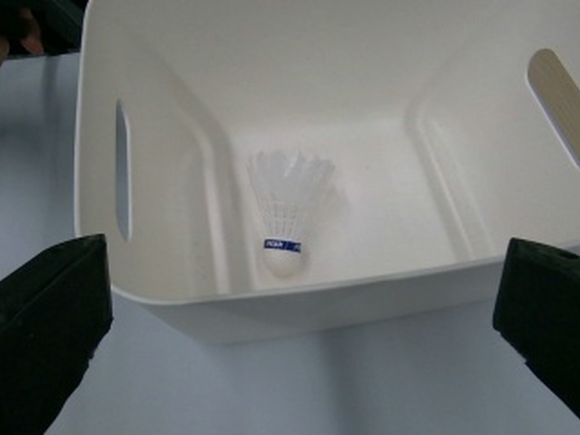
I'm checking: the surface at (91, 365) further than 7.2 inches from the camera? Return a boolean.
True
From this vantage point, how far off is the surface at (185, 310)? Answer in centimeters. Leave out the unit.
13.5
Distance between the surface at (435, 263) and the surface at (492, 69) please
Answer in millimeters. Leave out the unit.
142
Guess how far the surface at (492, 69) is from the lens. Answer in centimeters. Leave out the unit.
28.5
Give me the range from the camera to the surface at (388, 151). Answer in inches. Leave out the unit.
13.1
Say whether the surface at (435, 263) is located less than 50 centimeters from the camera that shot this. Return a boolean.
True
